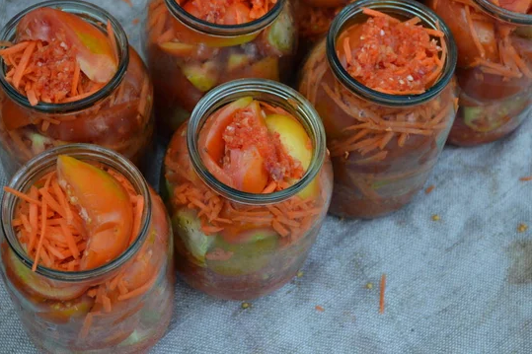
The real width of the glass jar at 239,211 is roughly 97 millimeters.
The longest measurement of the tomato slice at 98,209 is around 60 millimeters.
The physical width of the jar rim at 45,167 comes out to 87 millimeters.
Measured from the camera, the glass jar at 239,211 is 634 millimeters away.
